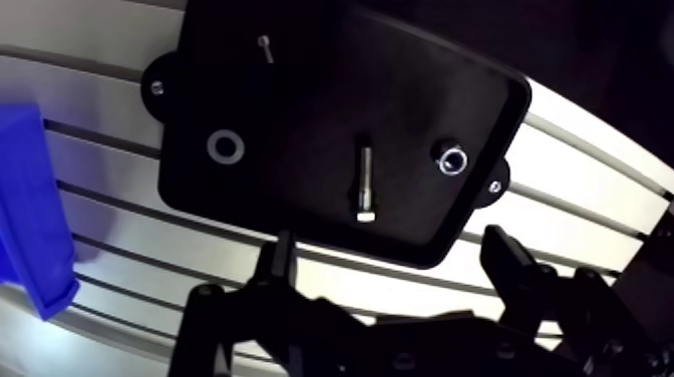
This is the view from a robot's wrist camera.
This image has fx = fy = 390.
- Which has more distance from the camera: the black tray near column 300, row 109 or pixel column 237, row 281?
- Pixel column 237, row 281
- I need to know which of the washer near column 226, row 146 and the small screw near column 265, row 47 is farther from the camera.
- The washer
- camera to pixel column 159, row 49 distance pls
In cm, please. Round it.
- 20 centimeters
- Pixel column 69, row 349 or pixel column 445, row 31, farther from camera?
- Pixel column 69, row 349
